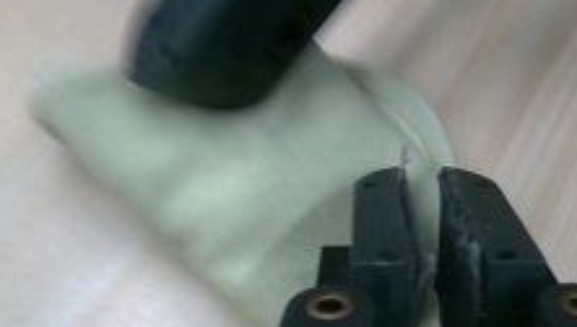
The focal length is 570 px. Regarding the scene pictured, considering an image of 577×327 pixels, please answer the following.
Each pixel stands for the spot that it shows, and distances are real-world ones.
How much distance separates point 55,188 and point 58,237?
0.041 feet

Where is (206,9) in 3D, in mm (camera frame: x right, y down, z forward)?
(-13, -25, 97)

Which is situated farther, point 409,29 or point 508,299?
point 409,29

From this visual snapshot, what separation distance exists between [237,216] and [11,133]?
77 millimetres

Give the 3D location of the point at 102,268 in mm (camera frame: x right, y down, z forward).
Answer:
(-40, 23, 131)

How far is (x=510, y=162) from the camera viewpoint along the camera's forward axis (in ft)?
0.46

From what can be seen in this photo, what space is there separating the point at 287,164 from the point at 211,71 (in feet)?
0.07

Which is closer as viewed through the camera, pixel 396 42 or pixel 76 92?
pixel 76 92

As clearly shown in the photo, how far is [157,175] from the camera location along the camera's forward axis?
108 millimetres

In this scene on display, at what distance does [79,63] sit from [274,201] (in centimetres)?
8.4

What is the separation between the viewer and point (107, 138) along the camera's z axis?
0.10 m

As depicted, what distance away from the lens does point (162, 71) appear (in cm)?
10.4

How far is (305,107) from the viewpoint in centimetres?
10.1

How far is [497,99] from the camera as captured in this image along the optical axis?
148 mm

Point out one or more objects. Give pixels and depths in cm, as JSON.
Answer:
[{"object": "fabric", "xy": [256, 198], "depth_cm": 9.8}]

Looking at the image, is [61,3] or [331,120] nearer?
[331,120]

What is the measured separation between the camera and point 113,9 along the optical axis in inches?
6.47

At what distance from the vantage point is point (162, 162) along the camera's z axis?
0.350 ft
